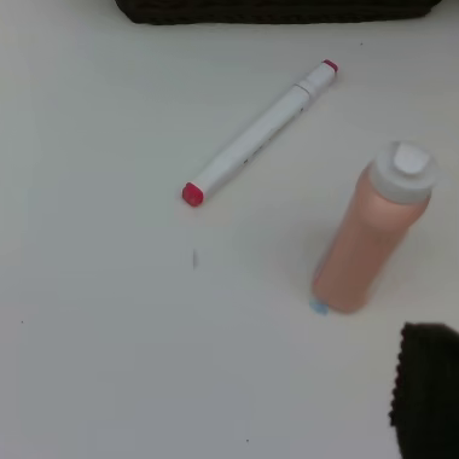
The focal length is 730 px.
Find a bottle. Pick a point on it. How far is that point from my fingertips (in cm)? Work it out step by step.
Where the fingertips would meet: pixel (162, 352), depth ≈ 12.4 cm
Bottle: pixel (370, 237), depth ≈ 35.0 cm
Ahead = object depth - fingertip depth = 35.0 - 12.4 = 22.6 cm
Right of the fingertips ≈ 10.5 cm
Down from the fingertips ≈ 0.0 cm
Straight-line distance = sqrt(ahead^2 + right^2 + down^2) = sqrt(22.6^2 + 10.5^2 + 0.0^2) = 24.9 cm
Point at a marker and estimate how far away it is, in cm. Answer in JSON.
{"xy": [263, 132], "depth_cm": 46.3}
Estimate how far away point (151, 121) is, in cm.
46.9
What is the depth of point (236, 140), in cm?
46.1
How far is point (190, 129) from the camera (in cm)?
46.9
